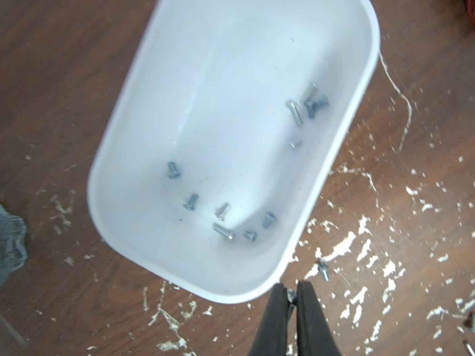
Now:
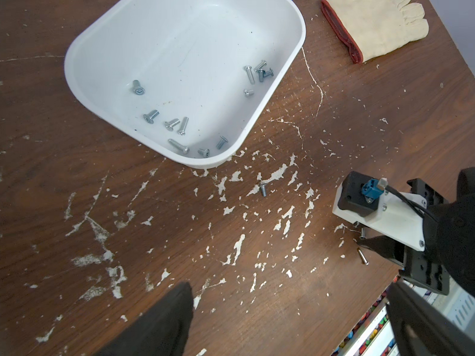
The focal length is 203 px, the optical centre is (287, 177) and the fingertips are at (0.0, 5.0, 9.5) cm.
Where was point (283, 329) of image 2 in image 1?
out of view
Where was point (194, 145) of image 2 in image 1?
[239, 227]
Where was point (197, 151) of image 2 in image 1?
[243, 234]
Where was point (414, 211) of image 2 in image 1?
out of view
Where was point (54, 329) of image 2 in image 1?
out of view
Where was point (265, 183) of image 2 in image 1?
[326, 261]
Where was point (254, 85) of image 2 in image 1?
[302, 129]
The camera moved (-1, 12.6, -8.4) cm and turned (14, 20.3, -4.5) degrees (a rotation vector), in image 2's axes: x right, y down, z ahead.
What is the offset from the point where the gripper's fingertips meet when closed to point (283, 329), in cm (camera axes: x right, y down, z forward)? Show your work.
Match in image 1: out of view, so can't triangulate
Depth by eye ~ 24.4 cm
Right of the camera ~ -0.5 cm
Down from the camera ~ 17.1 cm
From the fingertips = (right, down, depth) - fingertips = (-0.5, 17.1, 24.4) - (0.0, 5.0, 9.5) = (-0.5, 12.1, 14.9) cm
Is that point where the fingertips would close? no
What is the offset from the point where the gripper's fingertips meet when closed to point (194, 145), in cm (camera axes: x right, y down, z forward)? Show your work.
Match in image 1: (239, 227)
Lens distortion: small
Corrected for the turn = (239, 227) rotated by (-14, -20.3, 4.5) degrees = (133, 291)
Shift in y = 291 - 145 = 146 px
Pixels from centre = 291 - 177 = 114 px
Depth = (focal length * move down - pixels from centre * move ahead) / shift = (203 * 12.6 - 114 * (-8.4)) / 146 = (2557.8 - (-957.6)) / 146 = 3515.4 / 146 = 24.1 cm
Right of the camera ~ -11.2 cm
Down from the camera ~ -3.6 cm
From the fingertips = (right, down, depth) - fingertips = (-11.2, -3.6, 24.1) - (0.0, 5.0, 9.5) = (-11.2, -8.6, 14.6) cm
Is that point where the fingertips would close? no
